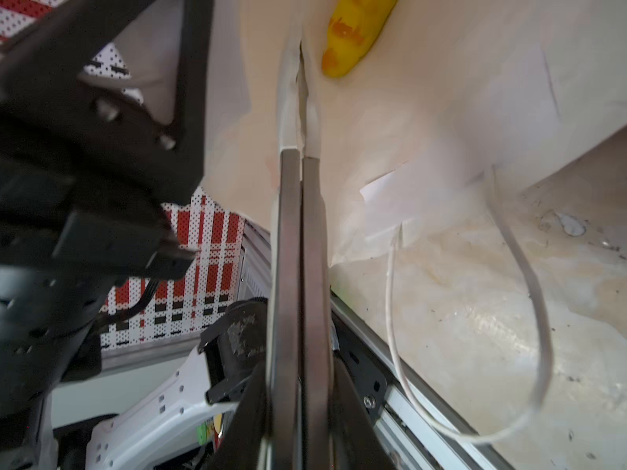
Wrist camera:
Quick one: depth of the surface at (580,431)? 6.7 in.
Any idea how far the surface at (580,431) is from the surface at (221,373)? 10.6 in.
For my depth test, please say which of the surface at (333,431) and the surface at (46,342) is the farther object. The surface at (46,342).
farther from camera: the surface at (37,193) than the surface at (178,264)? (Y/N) N.
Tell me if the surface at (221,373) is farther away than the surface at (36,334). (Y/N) Y.
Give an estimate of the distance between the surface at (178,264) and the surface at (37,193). 1.8 in.
